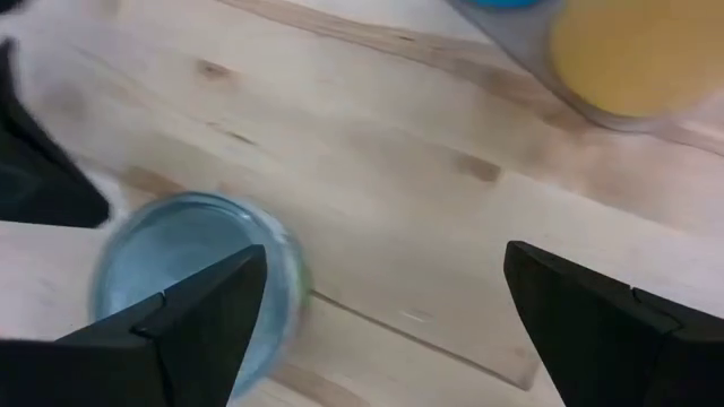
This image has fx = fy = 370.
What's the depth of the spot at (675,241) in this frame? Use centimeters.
15.5 centimeters.
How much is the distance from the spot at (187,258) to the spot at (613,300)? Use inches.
5.5 inches.
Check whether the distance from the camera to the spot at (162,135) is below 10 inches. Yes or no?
Yes.
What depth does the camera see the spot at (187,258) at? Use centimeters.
14.7 centimeters.
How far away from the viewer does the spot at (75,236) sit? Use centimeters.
19.4 centimeters.
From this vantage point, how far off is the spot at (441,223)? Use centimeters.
16.9 centimeters.
